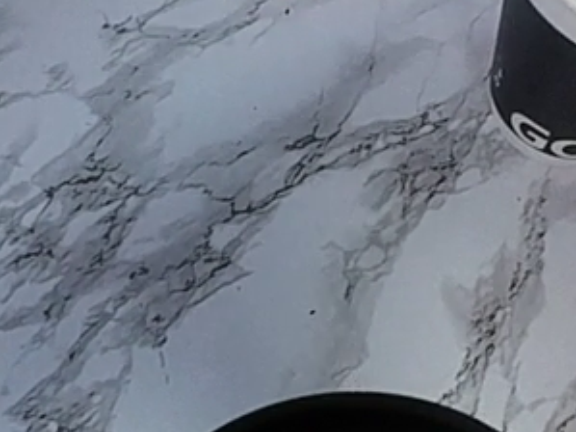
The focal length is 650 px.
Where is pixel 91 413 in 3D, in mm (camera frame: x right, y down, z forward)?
(-80, 77, 244)

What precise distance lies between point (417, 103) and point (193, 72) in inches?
4.08

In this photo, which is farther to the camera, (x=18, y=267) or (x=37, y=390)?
(x=18, y=267)

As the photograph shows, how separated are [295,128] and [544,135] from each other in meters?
0.105

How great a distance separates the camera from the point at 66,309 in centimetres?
26.1

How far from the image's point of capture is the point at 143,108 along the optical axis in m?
0.294

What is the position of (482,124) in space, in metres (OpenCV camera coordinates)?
(0.085, -0.041, 0.276)

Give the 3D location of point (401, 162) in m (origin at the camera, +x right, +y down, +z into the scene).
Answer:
(0.048, -0.023, 0.272)

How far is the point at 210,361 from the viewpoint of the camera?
0.814ft

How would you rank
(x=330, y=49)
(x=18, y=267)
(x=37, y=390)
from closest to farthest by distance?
(x=37, y=390)
(x=18, y=267)
(x=330, y=49)

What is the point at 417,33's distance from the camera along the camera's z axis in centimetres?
29.6

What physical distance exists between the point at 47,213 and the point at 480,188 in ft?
0.621

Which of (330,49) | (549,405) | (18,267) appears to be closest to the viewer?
(549,405)

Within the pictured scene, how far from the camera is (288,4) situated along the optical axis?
30.9 centimetres

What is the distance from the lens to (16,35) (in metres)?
0.321

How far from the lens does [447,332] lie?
0.799 ft

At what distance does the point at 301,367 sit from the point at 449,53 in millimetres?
158

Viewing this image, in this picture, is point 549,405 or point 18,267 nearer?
point 549,405

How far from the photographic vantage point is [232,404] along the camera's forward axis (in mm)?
241

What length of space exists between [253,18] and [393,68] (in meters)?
0.073

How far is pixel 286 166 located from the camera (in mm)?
276

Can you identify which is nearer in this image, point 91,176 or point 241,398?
point 241,398

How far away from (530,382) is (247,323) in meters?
0.113
